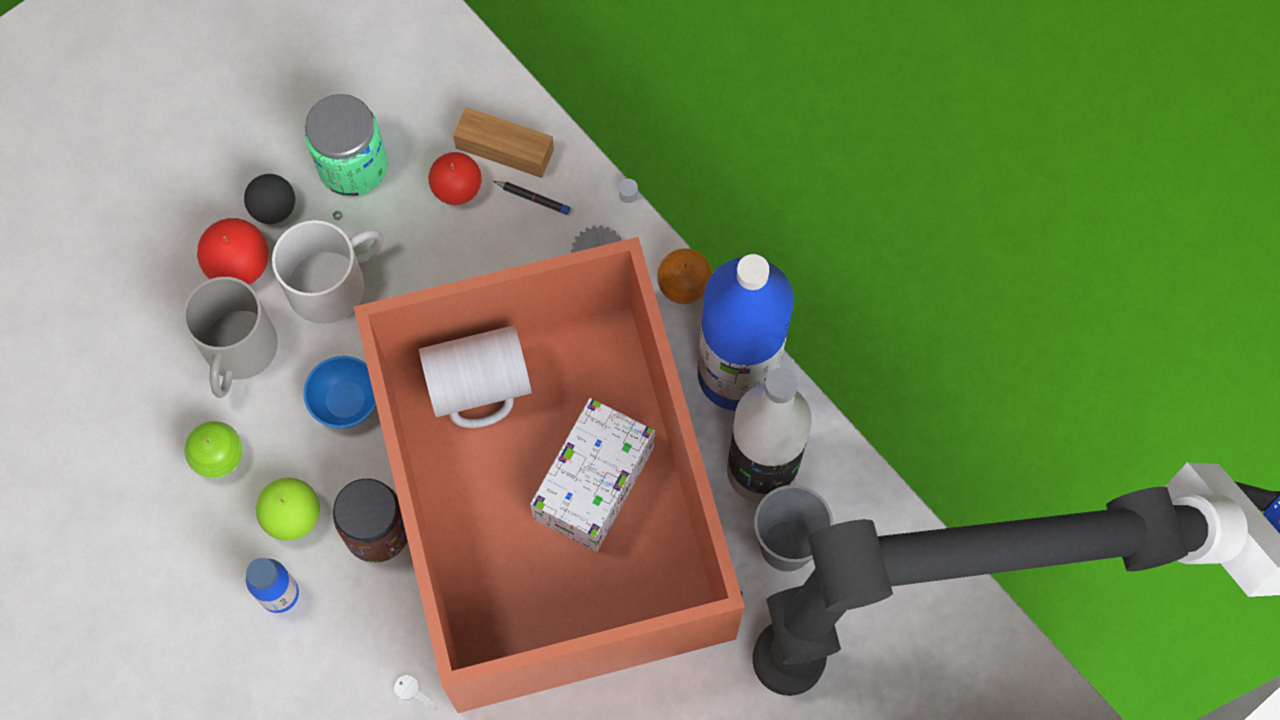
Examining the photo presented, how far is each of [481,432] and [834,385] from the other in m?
0.817

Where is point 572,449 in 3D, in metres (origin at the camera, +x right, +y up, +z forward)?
(-0.071, -0.094, 2.004)

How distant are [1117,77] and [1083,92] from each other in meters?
0.059

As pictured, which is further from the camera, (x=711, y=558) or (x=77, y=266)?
(x=77, y=266)

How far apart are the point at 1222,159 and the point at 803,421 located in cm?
128.3

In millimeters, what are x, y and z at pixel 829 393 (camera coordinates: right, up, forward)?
(273, -48, 2756)

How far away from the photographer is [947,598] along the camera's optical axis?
202.5cm

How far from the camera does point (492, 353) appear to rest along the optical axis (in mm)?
2005

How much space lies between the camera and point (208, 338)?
2114mm

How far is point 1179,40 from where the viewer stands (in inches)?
115.72

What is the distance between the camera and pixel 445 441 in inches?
81.78

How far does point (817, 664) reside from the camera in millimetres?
1967

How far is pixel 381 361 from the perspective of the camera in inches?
78.01

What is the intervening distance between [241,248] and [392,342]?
202 millimetres

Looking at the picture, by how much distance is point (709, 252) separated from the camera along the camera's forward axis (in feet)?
9.271

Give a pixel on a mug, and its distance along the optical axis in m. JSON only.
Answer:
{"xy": [229, 324], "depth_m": 2.119}

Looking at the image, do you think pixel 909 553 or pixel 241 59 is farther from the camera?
pixel 241 59

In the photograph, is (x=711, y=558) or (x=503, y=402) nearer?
(x=711, y=558)
